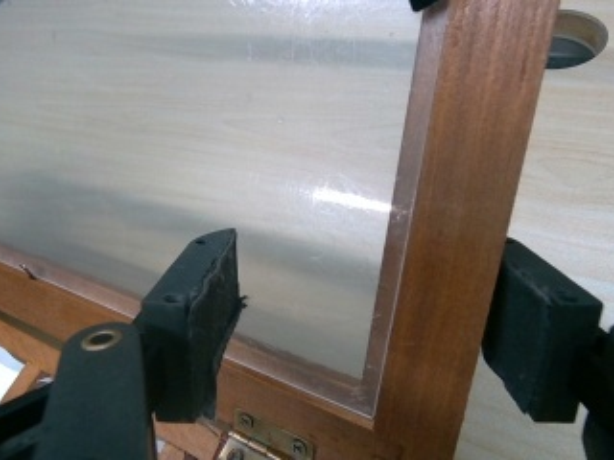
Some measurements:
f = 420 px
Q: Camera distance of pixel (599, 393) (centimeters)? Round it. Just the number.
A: 6
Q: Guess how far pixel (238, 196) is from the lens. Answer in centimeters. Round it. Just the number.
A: 22
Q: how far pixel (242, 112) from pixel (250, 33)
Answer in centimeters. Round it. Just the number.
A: 8
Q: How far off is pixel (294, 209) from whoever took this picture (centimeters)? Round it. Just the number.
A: 21
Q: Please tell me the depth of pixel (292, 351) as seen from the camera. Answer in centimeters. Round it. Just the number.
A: 17
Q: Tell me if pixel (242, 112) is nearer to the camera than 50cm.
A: yes
